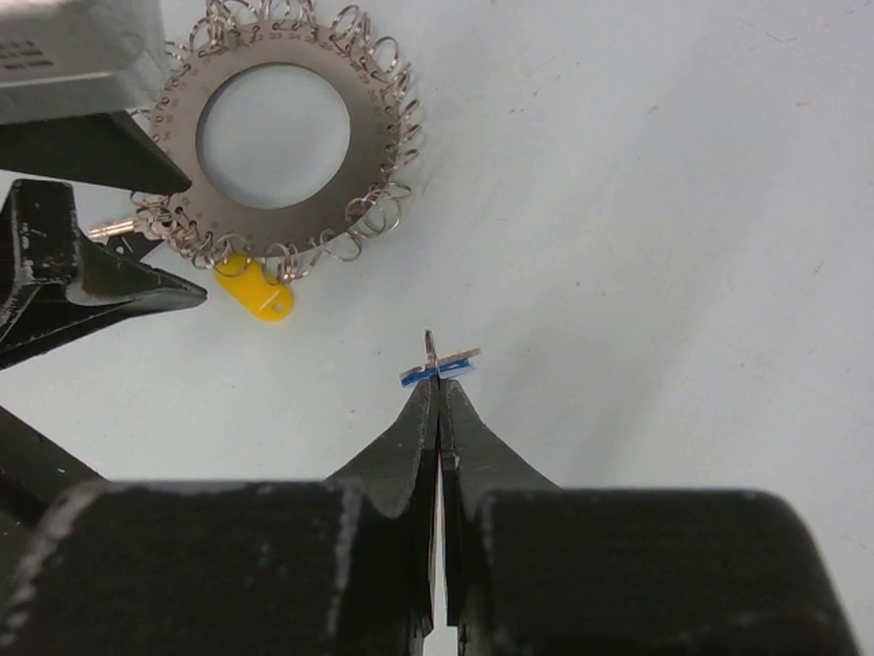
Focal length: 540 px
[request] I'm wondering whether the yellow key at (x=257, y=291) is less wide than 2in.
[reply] Yes.
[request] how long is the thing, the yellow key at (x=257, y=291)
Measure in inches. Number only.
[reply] 1.8
